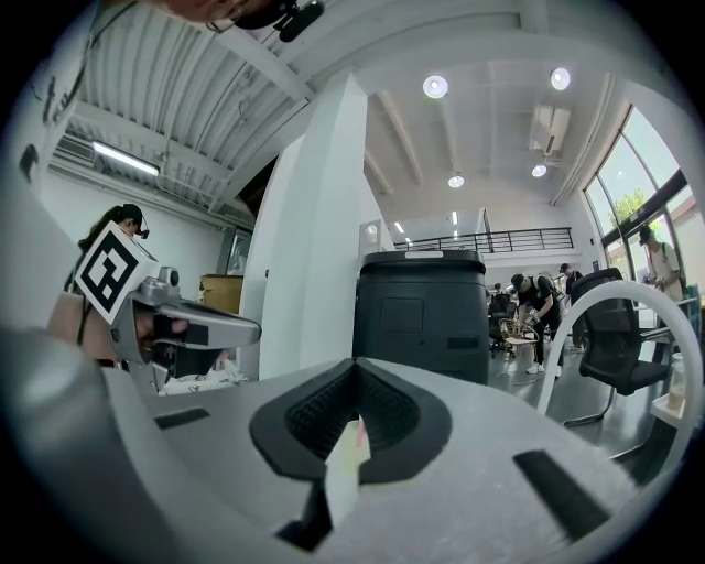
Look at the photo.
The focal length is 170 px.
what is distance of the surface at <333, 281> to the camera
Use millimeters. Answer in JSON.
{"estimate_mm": 506}
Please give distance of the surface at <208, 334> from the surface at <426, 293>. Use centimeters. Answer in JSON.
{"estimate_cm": 59.4}
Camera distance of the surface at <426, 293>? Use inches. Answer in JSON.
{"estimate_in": 22.3}
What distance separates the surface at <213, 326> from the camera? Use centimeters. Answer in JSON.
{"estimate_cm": 12.1}
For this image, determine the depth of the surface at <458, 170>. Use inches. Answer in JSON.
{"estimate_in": 172.2}
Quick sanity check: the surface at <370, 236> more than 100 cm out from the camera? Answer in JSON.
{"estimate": true}
